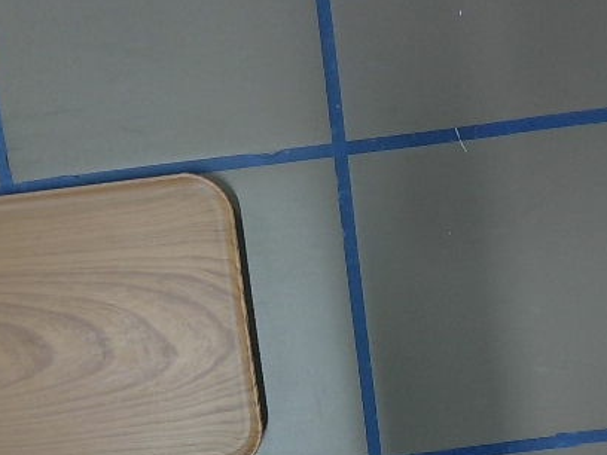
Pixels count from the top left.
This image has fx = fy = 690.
Query: What depth would a depth sensor at the camera report for the surface at (461, 54)? Report lengths in centimeters. Leave out the unit.
Result: 49.9
Query: I'd like the distance from the camera to the surface at (14, 271). Report lengths in centimeters. Leave out the unit.
Result: 51.2
Query: Does the surface at (478, 299) fall at a range of less than 80 cm from the camera?
Result: Yes.
Query: Tell me how far into the scene the surface at (64, 223) sits, measured from the camera. Report lengths in centimeters. Leave out the unit.
Result: 51.0
